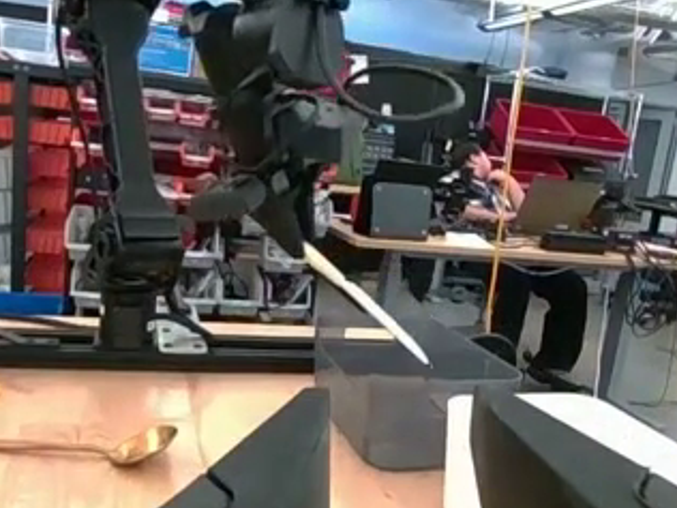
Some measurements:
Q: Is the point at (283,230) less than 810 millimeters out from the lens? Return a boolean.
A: true
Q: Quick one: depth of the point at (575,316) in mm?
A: 3166 millimeters
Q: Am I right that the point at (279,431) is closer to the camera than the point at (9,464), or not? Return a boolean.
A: true
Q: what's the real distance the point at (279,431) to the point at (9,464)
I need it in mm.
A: 487 millimeters
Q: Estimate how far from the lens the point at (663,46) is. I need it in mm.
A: 5521 millimeters
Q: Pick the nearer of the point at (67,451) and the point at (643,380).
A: the point at (67,451)
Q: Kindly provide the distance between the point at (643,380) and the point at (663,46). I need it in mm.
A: 3174 millimeters
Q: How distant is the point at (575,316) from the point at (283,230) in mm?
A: 2828 millimeters
